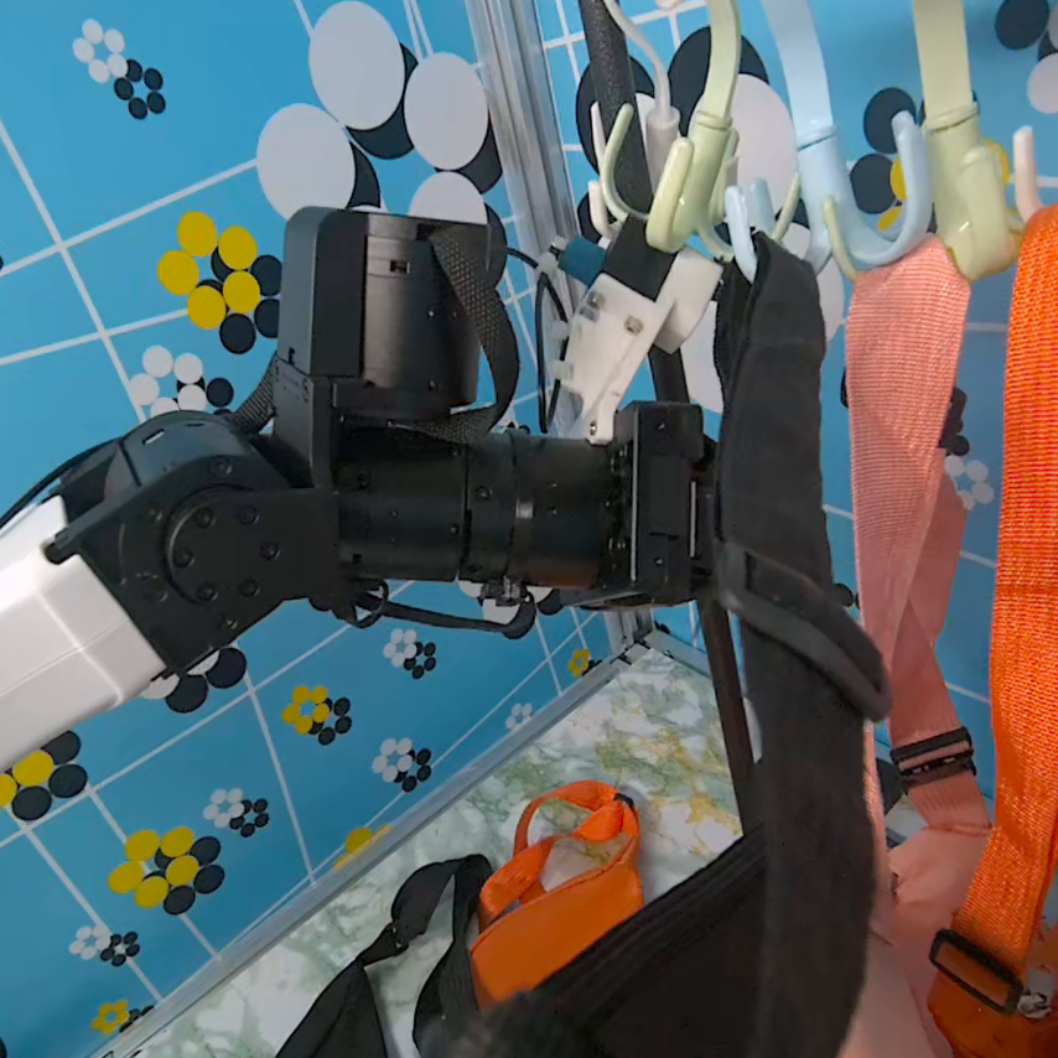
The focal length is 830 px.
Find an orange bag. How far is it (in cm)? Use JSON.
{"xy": [543, 926], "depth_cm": 61.1}
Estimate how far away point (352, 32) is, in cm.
62.2
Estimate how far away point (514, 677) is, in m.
0.916
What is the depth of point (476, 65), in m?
0.681
